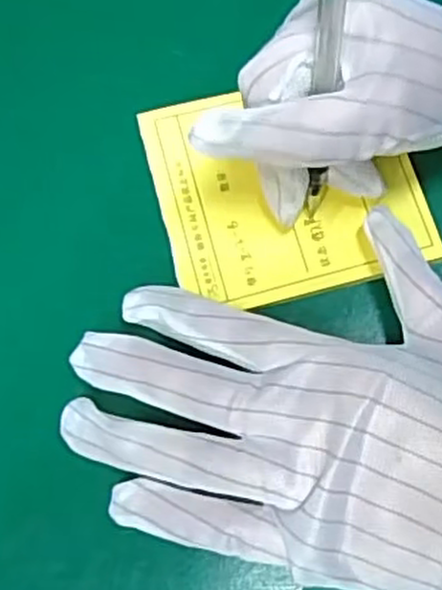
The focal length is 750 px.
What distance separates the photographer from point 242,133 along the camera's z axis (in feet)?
0.834

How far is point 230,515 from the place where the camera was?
0.260m

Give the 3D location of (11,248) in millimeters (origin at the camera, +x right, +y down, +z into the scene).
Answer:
(-88, -20, 325)

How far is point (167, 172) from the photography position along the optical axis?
0.312 metres

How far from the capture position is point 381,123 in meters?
0.251

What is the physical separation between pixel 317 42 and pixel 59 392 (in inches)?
6.35

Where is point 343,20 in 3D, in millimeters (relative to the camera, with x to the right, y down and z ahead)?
(41, -92, 244)

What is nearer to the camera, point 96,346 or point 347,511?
point 347,511

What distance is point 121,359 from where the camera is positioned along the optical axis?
0.919 ft

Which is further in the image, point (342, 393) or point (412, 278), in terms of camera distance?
point (412, 278)

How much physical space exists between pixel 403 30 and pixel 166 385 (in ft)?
0.487

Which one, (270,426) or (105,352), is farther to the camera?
(105,352)

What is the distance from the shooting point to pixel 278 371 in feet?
0.852

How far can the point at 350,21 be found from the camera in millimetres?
246

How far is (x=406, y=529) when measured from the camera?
23.8 cm

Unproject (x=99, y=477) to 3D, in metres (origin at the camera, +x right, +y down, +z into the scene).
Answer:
(-0.044, 0.066, 0.281)

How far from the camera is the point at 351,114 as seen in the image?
250 millimetres

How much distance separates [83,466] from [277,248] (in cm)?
11.0

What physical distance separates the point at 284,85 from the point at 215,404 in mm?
111

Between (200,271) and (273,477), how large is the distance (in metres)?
0.088

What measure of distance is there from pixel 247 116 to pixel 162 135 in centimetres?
7.3
